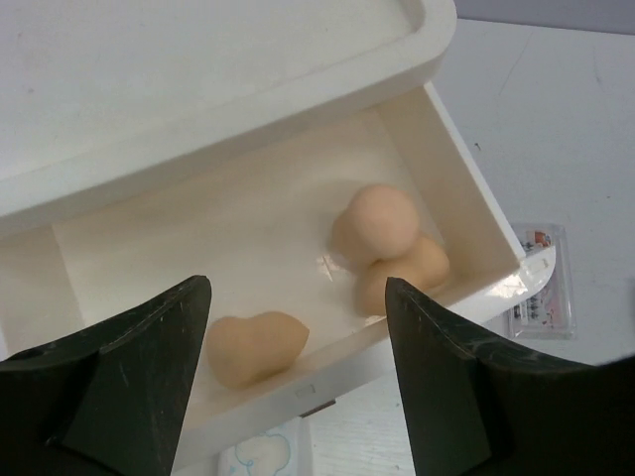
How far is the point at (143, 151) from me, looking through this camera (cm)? 16.9 cm
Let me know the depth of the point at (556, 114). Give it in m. 0.447 m
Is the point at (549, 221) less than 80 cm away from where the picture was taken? Yes
